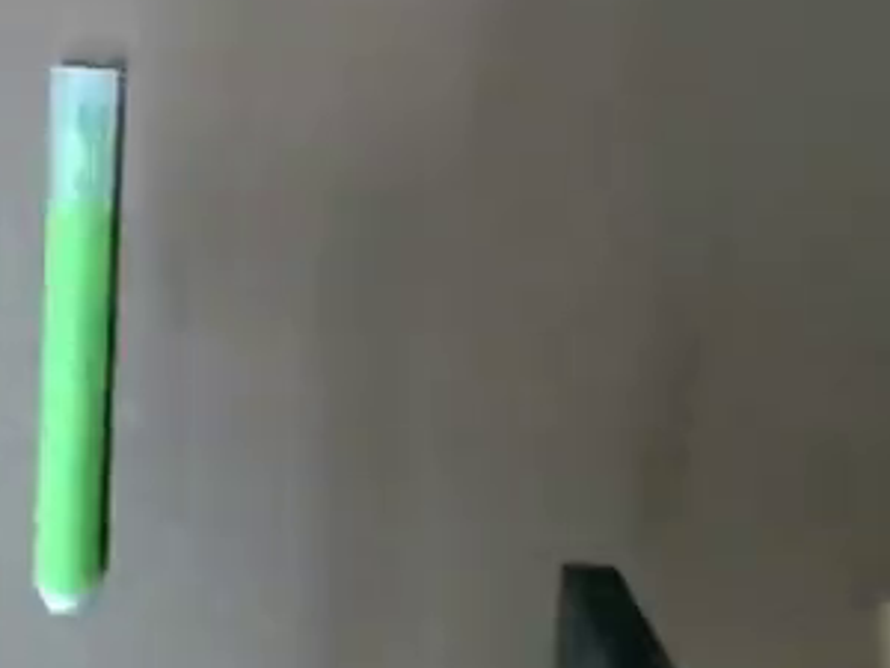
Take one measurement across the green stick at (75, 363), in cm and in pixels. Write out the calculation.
Physical size: about 13.3 cm
Edges: (66, 613), (87, 67)
Size in pixels = sqrt((87 - 66)^2 + (613 - 67)^2) = 546 px
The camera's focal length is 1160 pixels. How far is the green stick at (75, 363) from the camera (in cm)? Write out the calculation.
Depth = focal length * physical size / size in pixels = 1160 * 13.3 / 546 = 28.3 cm
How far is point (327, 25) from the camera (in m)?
0.260
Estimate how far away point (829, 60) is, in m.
0.256
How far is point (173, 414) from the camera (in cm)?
27.4
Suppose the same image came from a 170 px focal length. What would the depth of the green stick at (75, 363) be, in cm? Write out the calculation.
Depth = focal length * physical size / size in pixels = 170 * 13.3 / 546 = 4.1 cm
